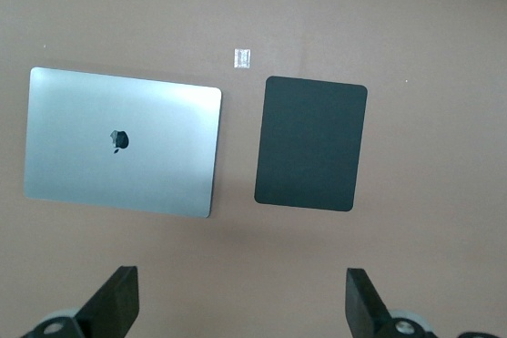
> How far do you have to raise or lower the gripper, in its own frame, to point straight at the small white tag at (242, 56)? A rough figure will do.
0.16 meters up.
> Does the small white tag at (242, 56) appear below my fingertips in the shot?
Nope.
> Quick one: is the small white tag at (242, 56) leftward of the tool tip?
Yep.
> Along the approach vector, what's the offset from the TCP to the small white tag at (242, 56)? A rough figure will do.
0.41 meters.
